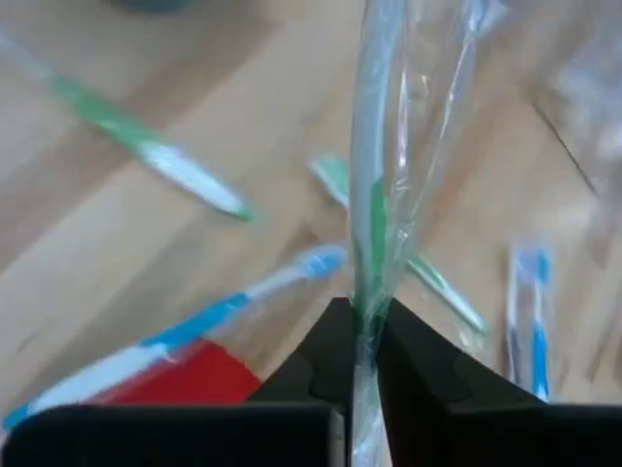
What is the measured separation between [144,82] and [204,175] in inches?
2.30

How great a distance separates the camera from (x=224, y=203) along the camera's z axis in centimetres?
24.1

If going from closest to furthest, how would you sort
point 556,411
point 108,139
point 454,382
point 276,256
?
point 556,411 < point 454,382 < point 108,139 < point 276,256

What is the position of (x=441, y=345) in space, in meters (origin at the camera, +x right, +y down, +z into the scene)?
(0.024, 0.021, 0.076)

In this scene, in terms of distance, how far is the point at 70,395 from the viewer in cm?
19.5

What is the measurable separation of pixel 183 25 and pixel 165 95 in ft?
0.147

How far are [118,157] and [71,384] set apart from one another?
0.367ft

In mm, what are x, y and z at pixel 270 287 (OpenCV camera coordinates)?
(-24, 31, 247)

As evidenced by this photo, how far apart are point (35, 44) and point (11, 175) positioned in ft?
0.218

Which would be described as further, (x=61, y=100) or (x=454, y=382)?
(x=61, y=100)

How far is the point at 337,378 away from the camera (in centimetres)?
6.4

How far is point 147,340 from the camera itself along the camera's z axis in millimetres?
215

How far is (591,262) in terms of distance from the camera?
15.20 inches

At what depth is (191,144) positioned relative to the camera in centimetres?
23.8

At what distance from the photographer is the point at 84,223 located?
8.29 inches

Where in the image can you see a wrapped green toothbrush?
(369, 170)

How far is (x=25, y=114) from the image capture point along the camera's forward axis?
0.674ft

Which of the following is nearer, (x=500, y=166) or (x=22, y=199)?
(x=22, y=199)
